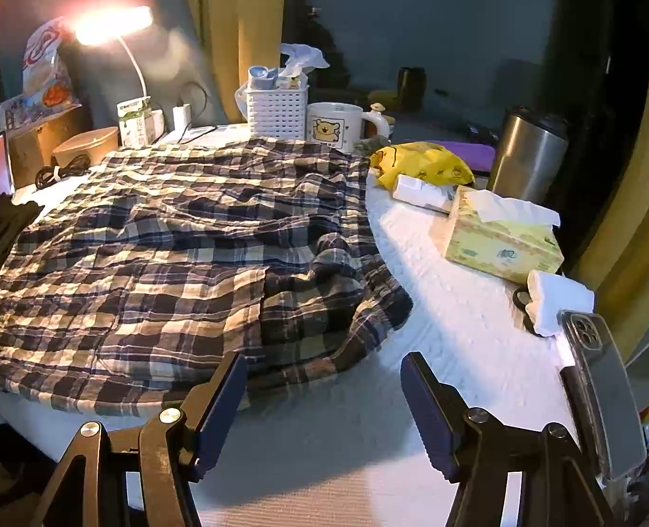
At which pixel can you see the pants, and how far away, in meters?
(175, 262), 0.247 meters

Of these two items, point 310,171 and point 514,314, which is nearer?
point 514,314

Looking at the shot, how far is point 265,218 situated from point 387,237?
127 mm

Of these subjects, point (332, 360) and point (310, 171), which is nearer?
point (332, 360)

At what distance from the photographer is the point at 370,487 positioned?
0.419 ft

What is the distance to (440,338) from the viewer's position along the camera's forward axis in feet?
0.675

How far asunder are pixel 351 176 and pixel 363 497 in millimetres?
331

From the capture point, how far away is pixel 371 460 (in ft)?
0.461

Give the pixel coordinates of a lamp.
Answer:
(109,24)

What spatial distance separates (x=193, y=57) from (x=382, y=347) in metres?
0.562

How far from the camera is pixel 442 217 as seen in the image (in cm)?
33.8

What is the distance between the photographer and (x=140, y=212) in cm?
27.2

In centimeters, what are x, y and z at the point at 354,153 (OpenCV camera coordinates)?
(5.0, -18.3, 46.1)

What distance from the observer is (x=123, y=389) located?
0.148m

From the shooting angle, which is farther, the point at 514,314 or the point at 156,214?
the point at 156,214

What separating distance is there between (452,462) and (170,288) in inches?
9.10

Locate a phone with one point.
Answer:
(605, 385)

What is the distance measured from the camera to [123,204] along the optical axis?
28.0 centimetres

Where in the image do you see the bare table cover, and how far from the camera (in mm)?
(444, 319), 220 mm

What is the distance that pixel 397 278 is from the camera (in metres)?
0.253

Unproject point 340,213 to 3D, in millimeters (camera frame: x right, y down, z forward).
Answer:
(17, -52, 302)
